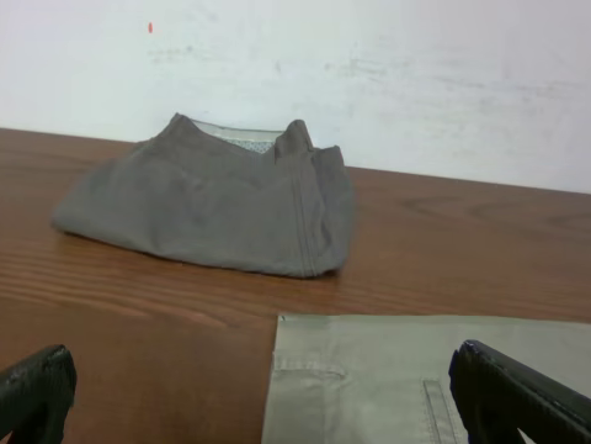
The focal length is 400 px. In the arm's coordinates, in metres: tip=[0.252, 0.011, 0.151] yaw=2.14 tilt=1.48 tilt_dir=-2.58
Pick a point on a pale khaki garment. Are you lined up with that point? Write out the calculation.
Pale khaki garment: at (361, 380)
Going straight down, the gripper lands: below the image
Gap right in the image ≈ 0.089 m
Gap up in the image ≈ 0.125 m
Image right, in the arm's axes = (cos(yaw), sin(yaw)) = (cos(2.14), sin(2.14)) = (-0.539, 0.842)
Image up, in the arm's axes = (-sin(yaw), cos(yaw)) = (-0.842, -0.539)
Move = gap right × image right + gap up × image up = 0.089 × (-0.539, 0.842) + 0.125 × (-0.842, -0.539) = (-0.153, 0.008) m
Goal = tip + move = (0.252, 0.011) + (-0.153, 0.008) = (0.099, 0.019) m
Length of the move = √((-0.153)² + 0.008²) = 0.153 m
Lined up (within 0.02 m)? 0.153 ≥ 0.02, so no
